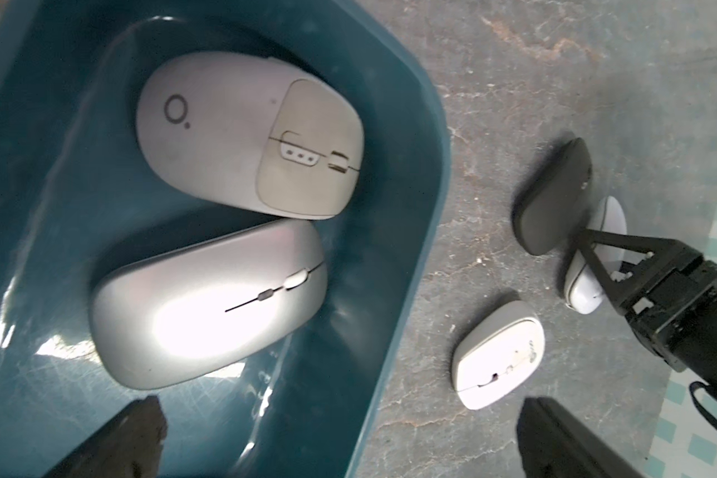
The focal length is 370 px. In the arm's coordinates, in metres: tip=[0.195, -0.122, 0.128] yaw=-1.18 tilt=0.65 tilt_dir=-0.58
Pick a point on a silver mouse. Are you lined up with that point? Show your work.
Silver mouse: pixel (190, 309)
Where the gripper would land if it went straight down: (231, 310)
Error right in the image ≈ -0.017 m
Error up in the image ≈ 0.004 m
Image right, in the arm's axes = (cos(yaw), sin(yaw)) = (cos(-1.18), sin(-1.18)) = (0.381, -0.925)
Image up, in the arm's axes = (-sin(yaw), cos(yaw)) = (0.925, 0.381)
Move = error right * image right + error up * image up = -0.017 * (0.381, -0.925) + 0.004 * (0.925, 0.381) = (-0.003, 0.017) m
Target = tip + move = (0.195, -0.122) + (-0.003, 0.017) = (0.192, -0.105) m
Distance to move = sqrt((-0.003)^2 + 0.017^2) = 0.017 m
Lined up (within 0.02 m)? 0.017 < 0.02, so yes
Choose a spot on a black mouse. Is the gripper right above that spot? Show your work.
Black mouse: pixel (554, 202)
Where the gripper would land if it went straight down: (231, 310)
Error right in the image ≈ 0.271 m
Error up in the image ≈ 0.031 m
Image right, in the arm's axes = (cos(yaw), sin(yaw)) = (cos(-1.18), sin(-1.18)) = (0.381, -0.925)
Image up, in the arm's axes = (-sin(yaw), cos(yaw)) = (0.925, 0.381)
Move = error right * image right + error up * image up = 0.271 * (0.381, -0.925) + 0.031 * (0.925, 0.381) = (0.132, -0.239) m
Target = tip + move = (0.195, -0.122) + (0.132, -0.239) = (0.327, -0.361) m
Distance to move = sqrt(0.132^2 + (-0.239)^2) = 0.273 m
Lined up (within 0.02 m)? 0.273 >= 0.02, so no
